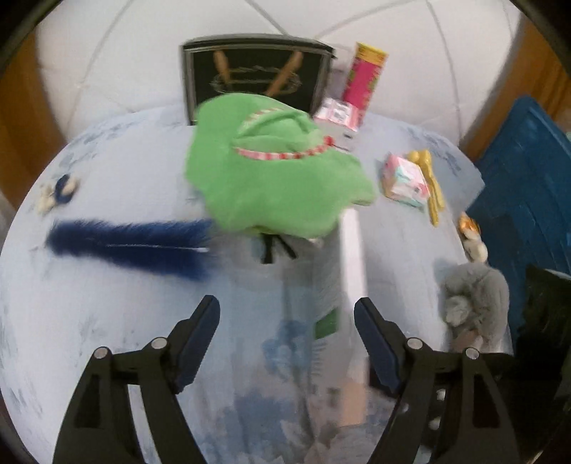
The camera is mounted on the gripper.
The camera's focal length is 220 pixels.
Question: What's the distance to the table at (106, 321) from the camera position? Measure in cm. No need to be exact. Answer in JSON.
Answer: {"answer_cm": 18}

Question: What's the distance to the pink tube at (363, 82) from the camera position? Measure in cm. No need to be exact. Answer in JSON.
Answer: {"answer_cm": 34}

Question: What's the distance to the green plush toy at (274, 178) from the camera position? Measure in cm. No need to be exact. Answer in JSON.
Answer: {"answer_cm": 18}

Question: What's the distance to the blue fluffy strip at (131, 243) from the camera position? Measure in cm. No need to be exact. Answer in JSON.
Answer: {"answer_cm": 21}

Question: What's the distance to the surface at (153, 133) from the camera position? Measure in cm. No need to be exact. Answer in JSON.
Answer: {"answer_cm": 36}

